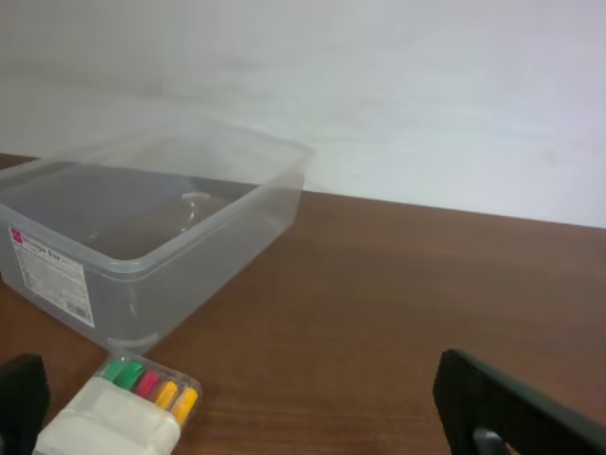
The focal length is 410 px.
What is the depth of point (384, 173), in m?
0.615
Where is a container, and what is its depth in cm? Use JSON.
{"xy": [130, 220], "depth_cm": 49.3}
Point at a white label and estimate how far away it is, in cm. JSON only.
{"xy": [51, 271], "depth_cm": 29.3}
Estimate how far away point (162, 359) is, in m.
0.315
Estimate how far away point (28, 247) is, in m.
0.293
